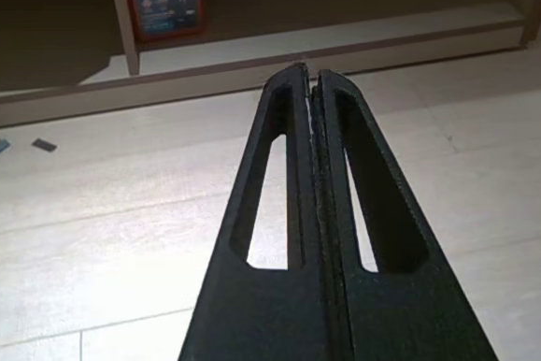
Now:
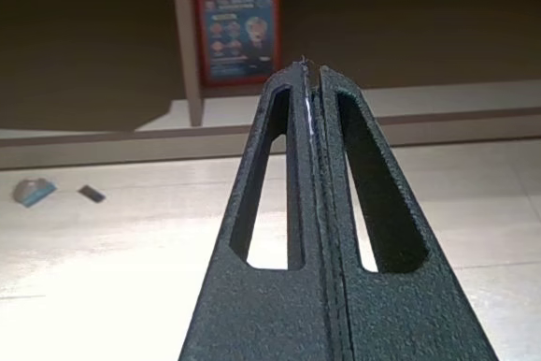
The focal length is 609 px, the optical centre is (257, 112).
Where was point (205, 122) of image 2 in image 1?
[142, 71]
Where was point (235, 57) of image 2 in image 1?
[164, 12]
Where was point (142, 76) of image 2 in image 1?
[80, 39]
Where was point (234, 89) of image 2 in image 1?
[165, 42]
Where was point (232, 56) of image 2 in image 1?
[161, 12]
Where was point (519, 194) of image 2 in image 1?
[420, 106]
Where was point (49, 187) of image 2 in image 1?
[4, 144]
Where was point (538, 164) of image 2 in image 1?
[434, 82]
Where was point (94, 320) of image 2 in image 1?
[61, 244]
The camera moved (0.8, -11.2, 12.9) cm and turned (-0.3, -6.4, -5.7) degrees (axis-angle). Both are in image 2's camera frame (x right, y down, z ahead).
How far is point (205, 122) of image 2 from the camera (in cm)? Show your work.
Same point in image 1: (142, 71)
Lens distortion: small
Corrected for the turn = (142, 71) rotated by (0.3, 6.4, 5.7) degrees = (216, 61)
Shift in y = 61 - 122 = -61 px
Pixels from centre = 61 - 112 = -51 px
Depth = (focal length * move down - pixels from centre * move ahead) / shift = (609 * (-11.2) - (-51) * 12.9) / (-61) = (-6820.8 - (-657.9)) / (-61) = -6162.9 / (-61) = 101.0 cm
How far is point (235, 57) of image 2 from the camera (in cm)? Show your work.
Same point in image 1: (164, 12)
Lens distortion: small
Corrected for the turn = (164, 12) rotated by (0.3, 6.4, 5.7) degrees = (243, 4)
Shift in y = 4 - 57 = -53 px
Pixels from centre = 4 - 112 = -108 px
Depth = (focal length * move down - pixels from centre * move ahead) / shift = (609 * (-11.2) - (-108) * 12.9) / (-53) = (-6820.8 - (-1393.2)) / (-53) = -5427.6 / (-53) = 102.4 cm
